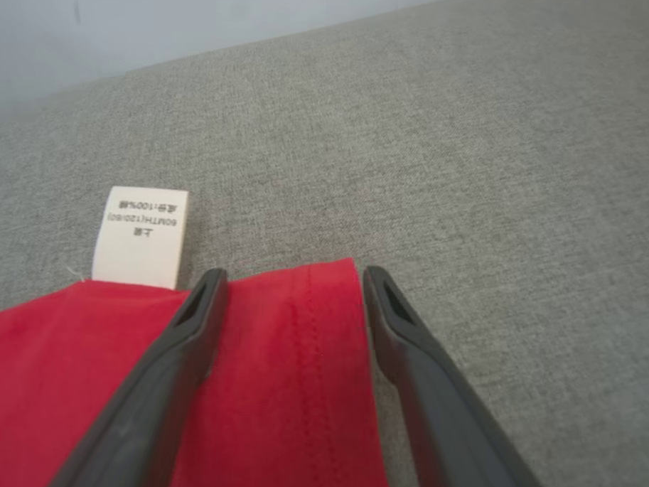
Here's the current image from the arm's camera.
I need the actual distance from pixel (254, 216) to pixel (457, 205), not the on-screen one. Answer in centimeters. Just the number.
8.6
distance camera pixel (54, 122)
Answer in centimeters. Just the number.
19.6
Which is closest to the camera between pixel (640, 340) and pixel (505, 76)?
pixel (640, 340)
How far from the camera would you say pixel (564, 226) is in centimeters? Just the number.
14.7
